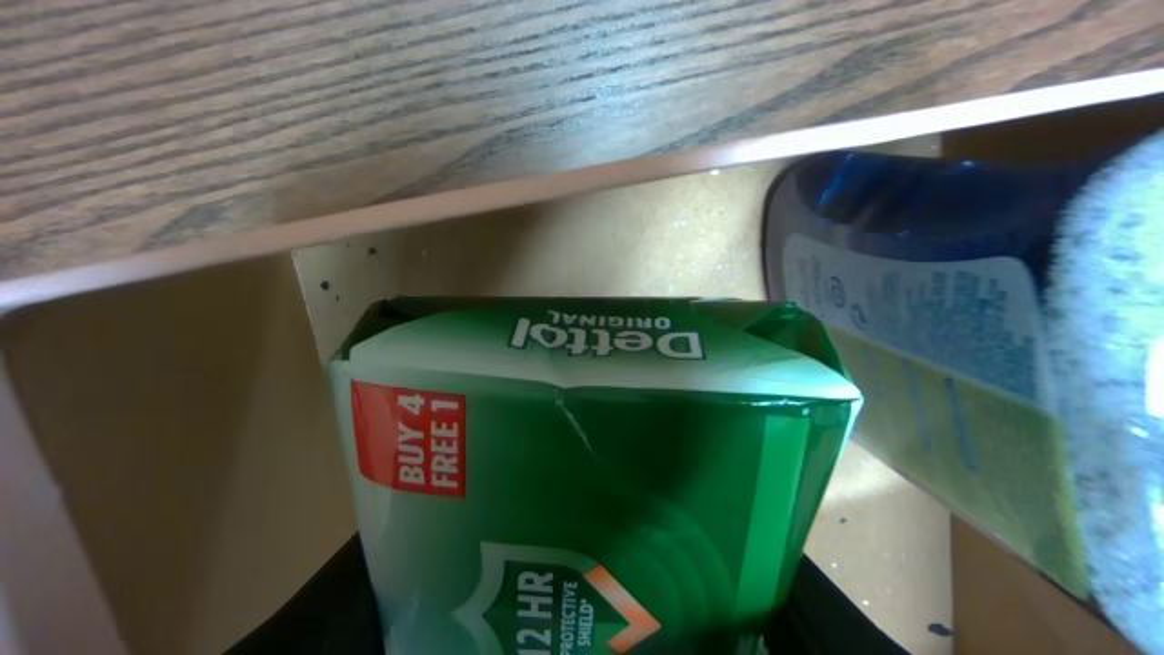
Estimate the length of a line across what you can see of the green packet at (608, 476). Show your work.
Physical span ≈ 4.9 cm
Edge pixels: (351, 476), (828, 476)
Span in the image = 828 − 351 = 477 px
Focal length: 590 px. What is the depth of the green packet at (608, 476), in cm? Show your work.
Depth = focal length × physical span ÷ span in the image = 590 × 4.9 ÷ 477 = 6.1 cm
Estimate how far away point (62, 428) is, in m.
0.072
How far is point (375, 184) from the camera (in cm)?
15.3
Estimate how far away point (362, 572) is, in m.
0.068
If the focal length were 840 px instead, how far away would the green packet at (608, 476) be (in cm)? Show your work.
Depth = focal length × physical span ÷ span in the image = 840 × 4.9 ÷ 477 = 8.6 cm
